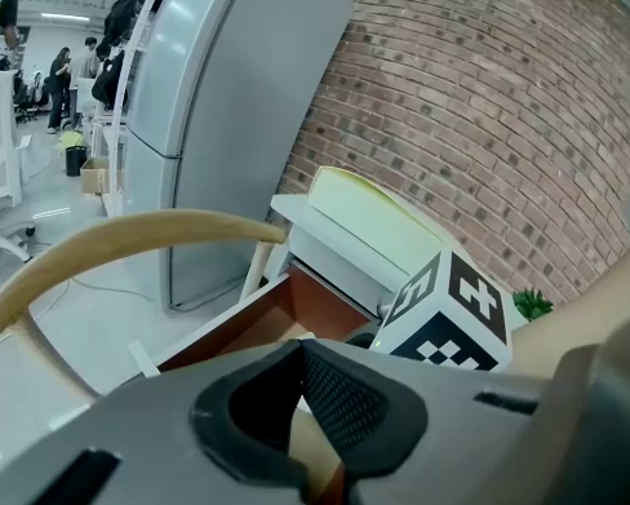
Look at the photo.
> Any idea how far the surface at (338, 97) is from the surface at (256, 122), in centimeters? Roughly is fine.
41
> What is the distance between the camera and the surface at (358, 419), in centimeters? Roughly is fine.
6
> Of the two, the surface at (338, 97) and the surface at (256, 122), which one is farther back?
surface at (338, 97)
> Give me the depth of the surface at (216, 120). In centimeters, please. Roughly is fine.
44
> Estimate depth: the surface at (332, 364). In centimeters, please. Roughly is fine.
8
> Check which of the surface at (402, 178) and the surface at (140, 217) is farther from the camera.
surface at (402, 178)
> how far the surface at (332, 364) from the surface at (140, 217)
In centimeters, please. Roughly is fine.
24
